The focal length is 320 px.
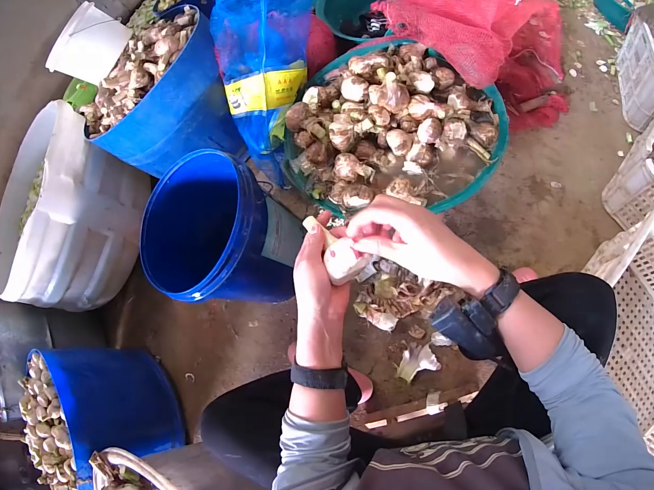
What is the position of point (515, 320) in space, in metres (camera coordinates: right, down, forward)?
(0.181, 0.072, 0.265)

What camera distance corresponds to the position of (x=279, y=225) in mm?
692

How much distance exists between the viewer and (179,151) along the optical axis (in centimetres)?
86.8

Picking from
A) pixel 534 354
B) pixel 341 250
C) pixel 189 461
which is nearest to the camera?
pixel 534 354

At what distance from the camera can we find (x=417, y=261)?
0.300 meters

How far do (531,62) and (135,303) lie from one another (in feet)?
5.771

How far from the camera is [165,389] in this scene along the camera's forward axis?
0.957m

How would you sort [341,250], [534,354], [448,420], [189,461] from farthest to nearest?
[189,461], [448,420], [341,250], [534,354]

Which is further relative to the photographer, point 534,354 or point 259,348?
point 259,348

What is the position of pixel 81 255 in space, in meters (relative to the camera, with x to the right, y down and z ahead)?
(-0.853, 0.023, 0.872)

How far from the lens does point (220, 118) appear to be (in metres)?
0.883

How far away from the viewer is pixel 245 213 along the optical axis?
1.857 ft

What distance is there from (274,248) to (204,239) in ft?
0.922

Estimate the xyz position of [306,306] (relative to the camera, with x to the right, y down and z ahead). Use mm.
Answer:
(-23, 67, 346)

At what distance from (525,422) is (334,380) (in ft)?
0.841

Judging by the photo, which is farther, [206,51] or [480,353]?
[206,51]

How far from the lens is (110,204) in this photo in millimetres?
950

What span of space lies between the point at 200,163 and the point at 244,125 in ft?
0.763

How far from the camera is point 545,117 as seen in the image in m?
0.724

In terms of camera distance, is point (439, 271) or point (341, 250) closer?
point (439, 271)

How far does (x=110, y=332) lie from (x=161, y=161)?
2.941ft

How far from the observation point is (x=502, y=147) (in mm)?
608

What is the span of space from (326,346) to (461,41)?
68.7 cm
